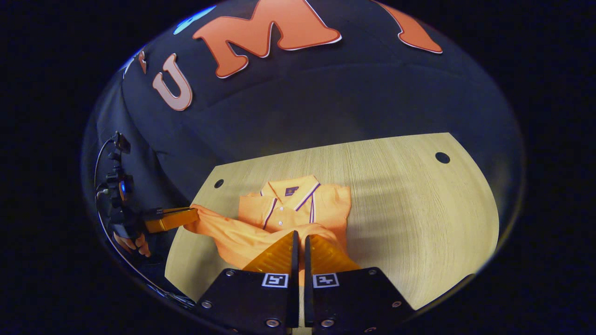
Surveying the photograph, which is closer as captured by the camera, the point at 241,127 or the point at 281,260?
the point at 281,260

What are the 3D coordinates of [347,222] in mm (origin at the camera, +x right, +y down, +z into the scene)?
(98, 117, 279)

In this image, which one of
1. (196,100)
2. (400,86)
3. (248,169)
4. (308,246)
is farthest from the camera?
(248,169)

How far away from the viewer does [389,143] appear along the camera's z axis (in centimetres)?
42.1

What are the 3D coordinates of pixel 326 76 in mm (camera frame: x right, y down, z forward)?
(68, -270, 302)

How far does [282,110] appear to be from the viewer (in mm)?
418

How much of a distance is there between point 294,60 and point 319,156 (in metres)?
0.343

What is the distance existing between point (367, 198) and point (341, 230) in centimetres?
10.3

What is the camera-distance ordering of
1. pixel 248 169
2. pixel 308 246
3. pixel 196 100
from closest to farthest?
pixel 308 246
pixel 196 100
pixel 248 169

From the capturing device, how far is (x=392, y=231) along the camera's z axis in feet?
0.732

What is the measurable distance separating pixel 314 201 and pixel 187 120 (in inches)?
24.17

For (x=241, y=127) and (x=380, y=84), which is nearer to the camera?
(x=380, y=84)

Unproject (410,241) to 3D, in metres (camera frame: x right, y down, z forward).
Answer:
(0.206, 0.147, 0.189)

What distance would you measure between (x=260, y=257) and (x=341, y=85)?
1.371ft

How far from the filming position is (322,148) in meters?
0.518

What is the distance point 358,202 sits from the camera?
0.306 m

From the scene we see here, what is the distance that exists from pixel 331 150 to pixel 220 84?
0.442m

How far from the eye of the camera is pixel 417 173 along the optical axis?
0.295m

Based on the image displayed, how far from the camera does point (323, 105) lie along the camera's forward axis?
15.08 inches

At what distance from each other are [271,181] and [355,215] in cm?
27.4

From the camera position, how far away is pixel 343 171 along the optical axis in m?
0.400

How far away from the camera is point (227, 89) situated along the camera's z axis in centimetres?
35.5

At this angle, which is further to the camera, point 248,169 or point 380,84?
point 248,169
